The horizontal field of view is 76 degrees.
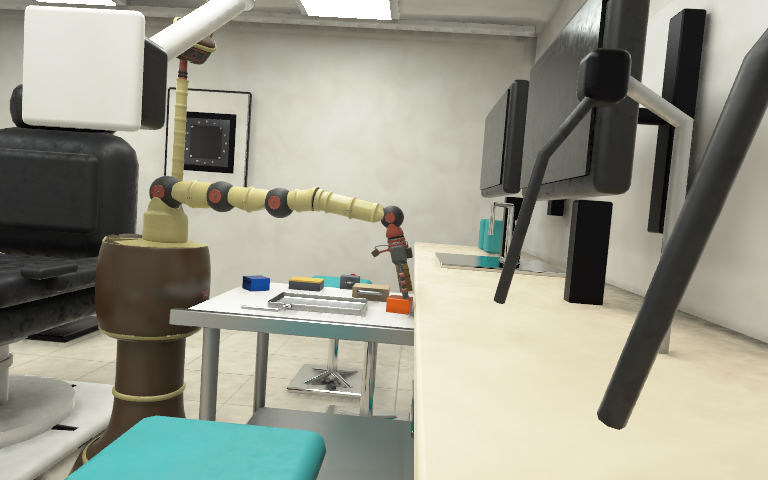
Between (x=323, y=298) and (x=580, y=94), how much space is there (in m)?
1.113

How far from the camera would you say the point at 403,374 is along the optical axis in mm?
3657

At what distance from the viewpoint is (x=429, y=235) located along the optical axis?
5069 millimetres

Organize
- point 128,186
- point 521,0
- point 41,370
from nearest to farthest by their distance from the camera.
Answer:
point 128,186
point 41,370
point 521,0

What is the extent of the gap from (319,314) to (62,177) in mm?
1871

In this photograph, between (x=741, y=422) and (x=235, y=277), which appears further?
(x=235, y=277)

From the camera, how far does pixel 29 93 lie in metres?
1.383

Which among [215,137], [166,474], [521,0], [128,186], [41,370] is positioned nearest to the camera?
[166,474]

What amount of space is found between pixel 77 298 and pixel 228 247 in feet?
9.414

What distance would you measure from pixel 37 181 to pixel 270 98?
2.802 metres

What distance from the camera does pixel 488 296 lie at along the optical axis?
1783 mm

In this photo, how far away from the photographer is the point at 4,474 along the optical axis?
1930mm

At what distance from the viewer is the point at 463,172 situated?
5.011 m

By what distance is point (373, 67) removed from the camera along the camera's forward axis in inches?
197.02

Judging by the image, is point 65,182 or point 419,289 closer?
point 419,289

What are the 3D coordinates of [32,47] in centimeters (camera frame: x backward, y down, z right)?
(-137.5, -53.3, -97.4)

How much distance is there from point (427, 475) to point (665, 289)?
1.024ft

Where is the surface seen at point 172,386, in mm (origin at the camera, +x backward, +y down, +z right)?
(-1874, 553, -799)

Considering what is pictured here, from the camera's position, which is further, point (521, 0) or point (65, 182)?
point (521, 0)

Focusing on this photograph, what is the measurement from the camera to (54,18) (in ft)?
4.483

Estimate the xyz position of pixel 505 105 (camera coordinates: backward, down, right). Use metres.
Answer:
(-2.764, -0.749, 0.677)

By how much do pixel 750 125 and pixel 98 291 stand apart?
1.905m

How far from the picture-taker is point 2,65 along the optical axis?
17.183ft
